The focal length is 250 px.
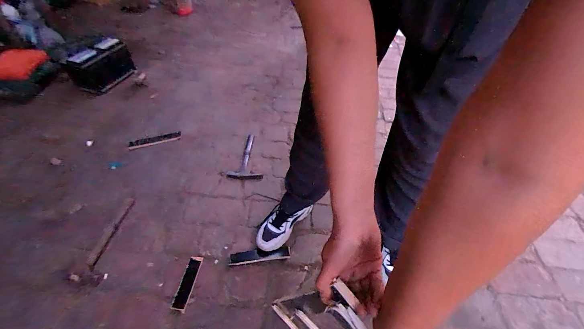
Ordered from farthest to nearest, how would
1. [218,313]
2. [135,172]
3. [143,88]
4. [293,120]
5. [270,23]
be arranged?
[270,23], [143,88], [293,120], [135,172], [218,313]

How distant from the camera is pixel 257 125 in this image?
1.30 metres

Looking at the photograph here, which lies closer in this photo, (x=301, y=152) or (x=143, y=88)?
(x=301, y=152)

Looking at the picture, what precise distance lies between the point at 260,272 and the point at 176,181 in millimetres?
535

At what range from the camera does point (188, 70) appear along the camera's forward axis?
185.1 centimetres

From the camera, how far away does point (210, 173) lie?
1.08 m

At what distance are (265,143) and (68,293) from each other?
2.848ft

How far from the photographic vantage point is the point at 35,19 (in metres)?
1.45

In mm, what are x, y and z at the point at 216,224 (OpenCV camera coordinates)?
(-281, 221, 935)

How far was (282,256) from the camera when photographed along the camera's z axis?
0.87m

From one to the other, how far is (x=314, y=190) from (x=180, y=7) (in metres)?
2.24

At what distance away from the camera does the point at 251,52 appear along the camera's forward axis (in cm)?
207.9

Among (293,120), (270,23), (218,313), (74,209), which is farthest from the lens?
(270,23)

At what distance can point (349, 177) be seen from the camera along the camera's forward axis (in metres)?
0.32

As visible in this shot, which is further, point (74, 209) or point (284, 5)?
point (284, 5)

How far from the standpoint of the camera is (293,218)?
2.903ft

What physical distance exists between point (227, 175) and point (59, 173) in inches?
29.61

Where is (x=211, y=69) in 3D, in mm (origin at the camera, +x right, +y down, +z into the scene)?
(-614, -721, 1917)

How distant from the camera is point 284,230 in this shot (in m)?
0.87

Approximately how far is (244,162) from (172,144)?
36.4cm

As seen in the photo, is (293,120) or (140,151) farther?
(293,120)

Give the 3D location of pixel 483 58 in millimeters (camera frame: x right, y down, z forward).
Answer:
(315, -174, 416)

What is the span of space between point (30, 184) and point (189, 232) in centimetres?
69.0
